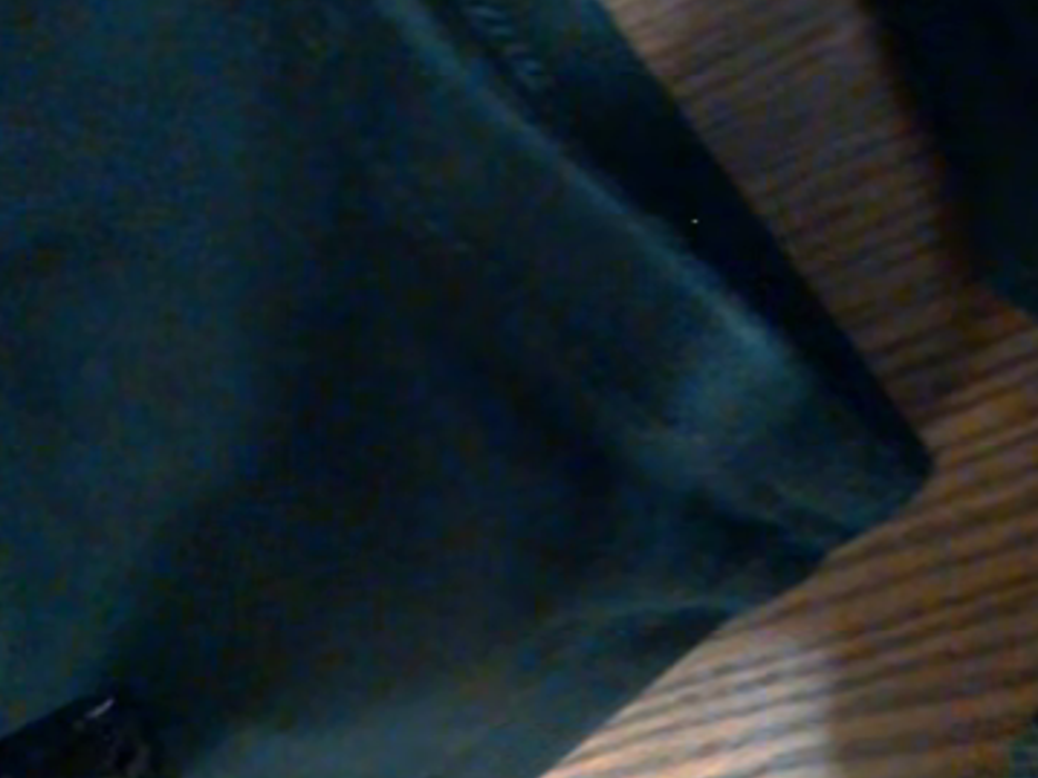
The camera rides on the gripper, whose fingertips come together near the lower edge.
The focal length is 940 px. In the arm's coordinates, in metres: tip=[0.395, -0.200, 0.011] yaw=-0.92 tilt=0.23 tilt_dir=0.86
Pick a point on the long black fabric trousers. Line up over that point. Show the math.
Long black fabric trousers: at (93, 325)
Where the gripper would land: (578, 673)
Error right in the image ≈ -0.056 m
Error up in the image ≈ 0.040 m
Image right, in the arm's axes = (cos(yaw), sin(yaw)) = (cos(-0.92), sin(-0.92)) = (0.606, -0.796)
Image up, in the arm's axes = (-sin(yaw), cos(yaw)) = (0.796, 0.606)
Move = error right * image right + error up * image up = -0.056 * (0.606, -0.796) + 0.040 * (0.796, 0.606) = (-0.002, 0.069) m
Goal = tip + move = (0.395, -0.200) + (-0.002, 0.069) = (0.393, -0.131) m
Length of the move = sqrt((-0.002)^2 + 0.069^2) = 0.069 m
Lined up before moving (within 0.02 m)? 0.069 >= 0.02, so no
